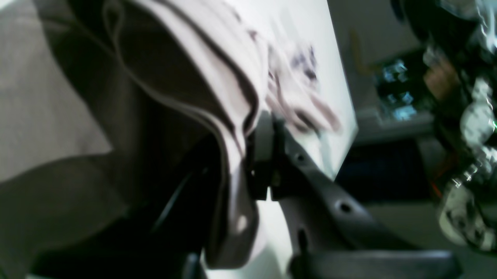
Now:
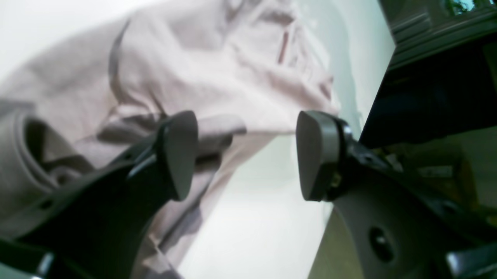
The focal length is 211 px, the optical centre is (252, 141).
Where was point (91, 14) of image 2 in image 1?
[259, 15]
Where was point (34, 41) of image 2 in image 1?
[243, 14]
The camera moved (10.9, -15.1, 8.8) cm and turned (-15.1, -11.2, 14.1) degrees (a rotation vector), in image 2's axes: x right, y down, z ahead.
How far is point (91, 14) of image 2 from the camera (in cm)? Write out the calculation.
Same point in image 1: (259, 15)
Lens distortion: small
With the camera's turn undone = (259, 15) rotated by (15.1, 11.2, -14.1) degrees = (260, -82)
Shift in x = 260 - 91 = 169 px
Pixels from centre = 260 - 252 = 8 px
Depth = (focal length · move right - pixels from centre · move ahead) / shift = (211 · 10.9 - 8 · 8.8) / 169 = (2299.9 - 70.4) / 169 = 2229.5 / 169 = 13.2 cm
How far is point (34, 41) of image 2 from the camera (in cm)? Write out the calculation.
Same point in image 1: (243, 14)
Lens distortion: too large to triangulate
Estimated depth ≈ 11.3 cm
